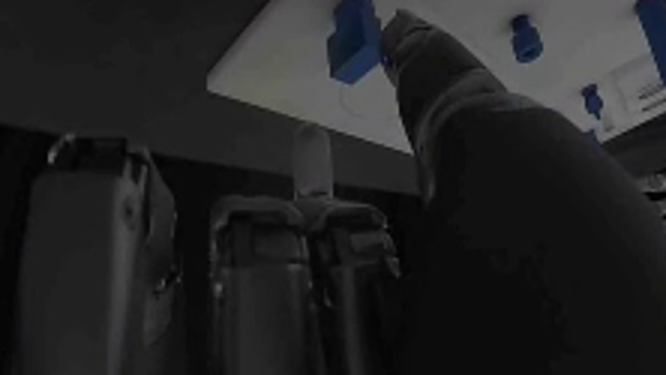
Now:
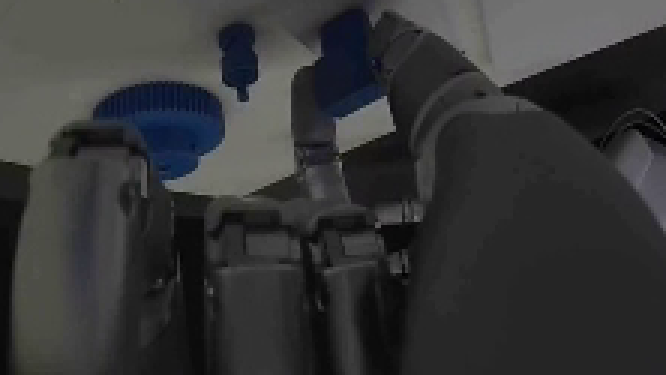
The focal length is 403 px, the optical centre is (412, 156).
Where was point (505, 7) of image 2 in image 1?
out of view
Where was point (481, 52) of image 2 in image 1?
out of view
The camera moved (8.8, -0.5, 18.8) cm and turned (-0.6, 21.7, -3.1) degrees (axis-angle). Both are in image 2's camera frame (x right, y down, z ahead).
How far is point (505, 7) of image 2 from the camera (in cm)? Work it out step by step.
Same point in image 1: out of view, so can't triangulate
Estimated depth ≈ 16.5 cm
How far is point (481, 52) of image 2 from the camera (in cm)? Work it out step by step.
Same point in image 1: out of view, so can't triangulate
Estimated depth ≈ 20.5 cm
